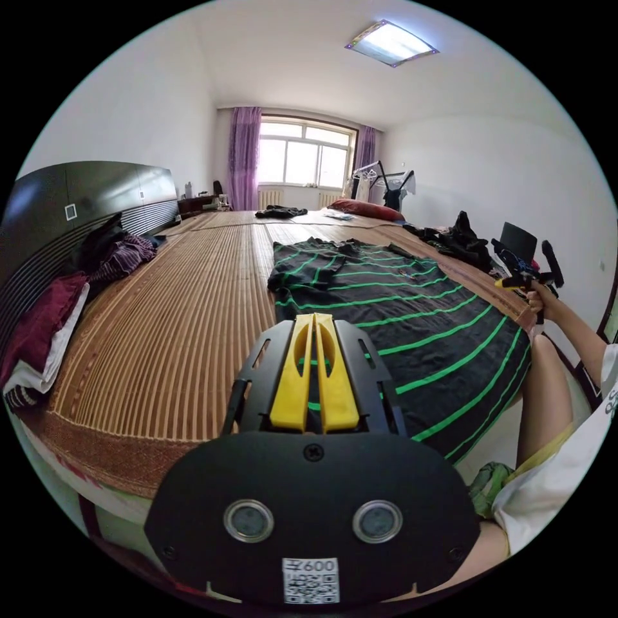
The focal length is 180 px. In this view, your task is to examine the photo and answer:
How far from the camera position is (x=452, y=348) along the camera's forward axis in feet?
1.03

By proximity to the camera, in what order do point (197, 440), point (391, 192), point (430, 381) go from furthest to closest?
point (391, 192) → point (430, 381) → point (197, 440)

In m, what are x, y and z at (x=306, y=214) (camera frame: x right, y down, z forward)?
(-0.053, -1.117, 1.838)

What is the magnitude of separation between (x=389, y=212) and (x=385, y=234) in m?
1.11

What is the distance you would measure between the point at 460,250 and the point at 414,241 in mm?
331

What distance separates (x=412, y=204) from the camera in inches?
143.45

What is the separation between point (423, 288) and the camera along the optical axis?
570mm

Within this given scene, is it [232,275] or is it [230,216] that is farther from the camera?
[230,216]

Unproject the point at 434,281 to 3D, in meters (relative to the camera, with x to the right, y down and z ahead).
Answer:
(0.487, -0.132, 0.615)

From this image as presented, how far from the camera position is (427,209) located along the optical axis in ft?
10.83

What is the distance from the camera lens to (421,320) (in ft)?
1.27

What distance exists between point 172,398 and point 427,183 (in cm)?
520.3

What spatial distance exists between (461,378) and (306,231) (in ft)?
3.45

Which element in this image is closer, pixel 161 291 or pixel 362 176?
pixel 161 291

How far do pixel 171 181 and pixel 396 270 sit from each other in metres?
2.86

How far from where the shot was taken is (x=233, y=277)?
51.1 centimetres

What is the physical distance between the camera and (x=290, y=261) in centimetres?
61.8

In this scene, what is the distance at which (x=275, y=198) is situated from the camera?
14.868 feet

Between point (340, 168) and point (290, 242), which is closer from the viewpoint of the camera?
point (290, 242)

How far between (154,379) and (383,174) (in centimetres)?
448.3

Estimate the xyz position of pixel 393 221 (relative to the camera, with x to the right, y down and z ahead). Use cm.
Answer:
(98.1, -112.0, 189.7)

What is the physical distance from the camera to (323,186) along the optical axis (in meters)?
4.78

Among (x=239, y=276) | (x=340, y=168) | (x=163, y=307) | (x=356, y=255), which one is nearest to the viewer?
(x=163, y=307)
